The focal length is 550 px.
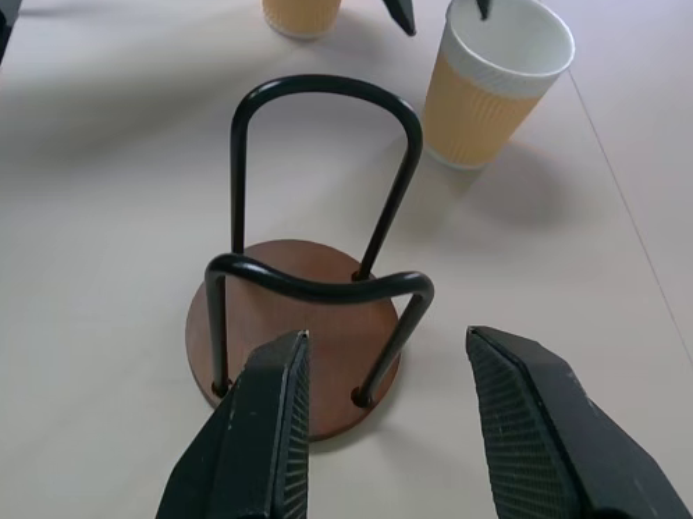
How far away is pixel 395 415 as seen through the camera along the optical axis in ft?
0.814

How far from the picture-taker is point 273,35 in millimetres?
372

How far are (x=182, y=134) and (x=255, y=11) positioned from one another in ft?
0.416

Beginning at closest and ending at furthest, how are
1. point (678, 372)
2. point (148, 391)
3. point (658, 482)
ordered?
point (658, 482)
point (148, 391)
point (678, 372)

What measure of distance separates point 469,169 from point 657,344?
146 millimetres

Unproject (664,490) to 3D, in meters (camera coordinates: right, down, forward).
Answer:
(0.035, 0.026, 0.061)

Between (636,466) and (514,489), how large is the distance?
0.019 metres

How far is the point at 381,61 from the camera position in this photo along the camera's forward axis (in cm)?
38.0

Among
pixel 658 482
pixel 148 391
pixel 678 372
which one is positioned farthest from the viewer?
pixel 678 372

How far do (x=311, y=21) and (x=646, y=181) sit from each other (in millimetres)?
249

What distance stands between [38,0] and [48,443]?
0.280 metres

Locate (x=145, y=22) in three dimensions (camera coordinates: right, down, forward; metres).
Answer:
(-0.130, -0.153, 0.352)

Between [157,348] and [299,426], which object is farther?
[157,348]

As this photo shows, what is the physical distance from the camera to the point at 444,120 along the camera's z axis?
0.323 m

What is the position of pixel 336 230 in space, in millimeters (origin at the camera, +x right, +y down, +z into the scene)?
(-6, -16, 297)

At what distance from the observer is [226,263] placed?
0.459 ft

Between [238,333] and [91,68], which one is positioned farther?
[91,68]

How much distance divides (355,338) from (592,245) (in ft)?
0.562

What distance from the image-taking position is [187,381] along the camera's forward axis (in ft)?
0.787

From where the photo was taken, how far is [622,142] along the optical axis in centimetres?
38.9

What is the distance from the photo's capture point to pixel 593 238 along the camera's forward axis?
337 mm

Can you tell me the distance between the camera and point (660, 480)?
62 millimetres

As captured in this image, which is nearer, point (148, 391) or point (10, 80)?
point (148, 391)
